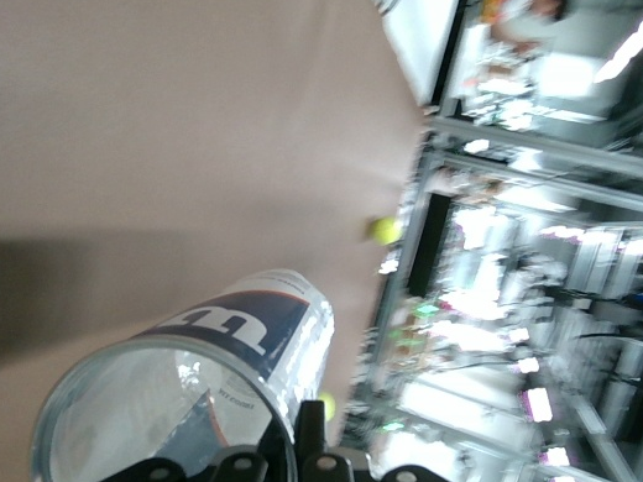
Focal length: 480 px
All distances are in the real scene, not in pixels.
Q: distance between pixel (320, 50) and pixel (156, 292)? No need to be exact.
Just about 14 inches.
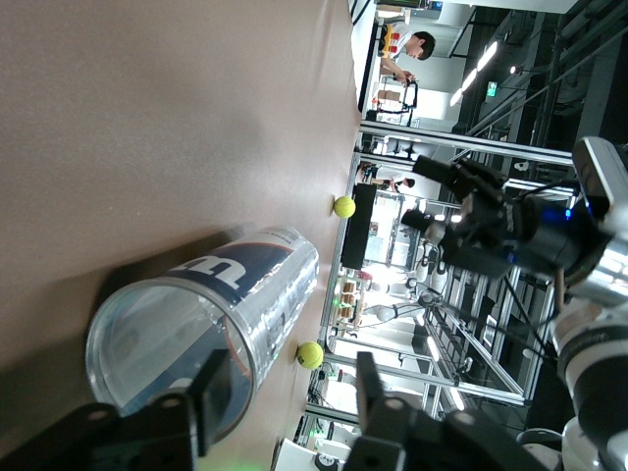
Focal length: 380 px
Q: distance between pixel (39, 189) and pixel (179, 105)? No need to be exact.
Just about 4 inches.
